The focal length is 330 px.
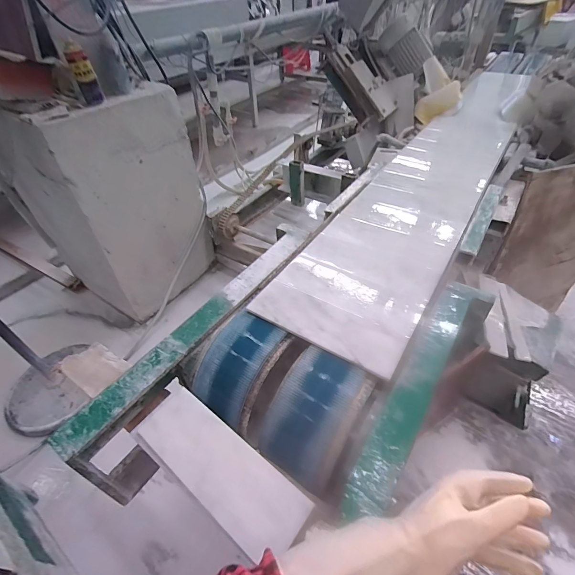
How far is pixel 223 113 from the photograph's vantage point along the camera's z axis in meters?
2.162

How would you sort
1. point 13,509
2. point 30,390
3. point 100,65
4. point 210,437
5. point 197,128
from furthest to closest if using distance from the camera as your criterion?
point 197,128 → point 30,390 → point 100,65 → point 13,509 → point 210,437

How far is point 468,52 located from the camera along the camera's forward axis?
185.7 cm

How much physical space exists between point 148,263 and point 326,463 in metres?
1.268

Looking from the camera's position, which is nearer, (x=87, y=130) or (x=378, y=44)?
(x=87, y=130)

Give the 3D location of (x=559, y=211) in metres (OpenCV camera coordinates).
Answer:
(0.907, -0.253, 1.096)

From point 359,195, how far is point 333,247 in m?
0.257

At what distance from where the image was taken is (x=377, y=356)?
1.902 ft

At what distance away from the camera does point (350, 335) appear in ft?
1.997

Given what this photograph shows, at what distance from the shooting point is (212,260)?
183.7cm

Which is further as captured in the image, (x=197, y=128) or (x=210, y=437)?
(x=197, y=128)

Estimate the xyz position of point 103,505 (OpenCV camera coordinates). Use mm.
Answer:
(-613, 728, 1093)

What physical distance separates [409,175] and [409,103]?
1.925ft

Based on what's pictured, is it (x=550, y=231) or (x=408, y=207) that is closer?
(x=408, y=207)

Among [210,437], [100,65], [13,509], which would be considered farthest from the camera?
[100,65]

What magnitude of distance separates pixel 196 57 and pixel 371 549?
2.175 meters

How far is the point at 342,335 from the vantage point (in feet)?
2.004

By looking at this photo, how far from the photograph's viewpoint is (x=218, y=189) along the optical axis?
2.476 m

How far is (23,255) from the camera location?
1.975 m

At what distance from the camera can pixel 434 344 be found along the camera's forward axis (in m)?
0.619

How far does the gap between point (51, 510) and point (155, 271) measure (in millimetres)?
953

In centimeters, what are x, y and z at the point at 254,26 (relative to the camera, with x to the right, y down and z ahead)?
(-19.6, -156.6, 196.8)

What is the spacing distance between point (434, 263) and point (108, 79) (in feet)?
4.057
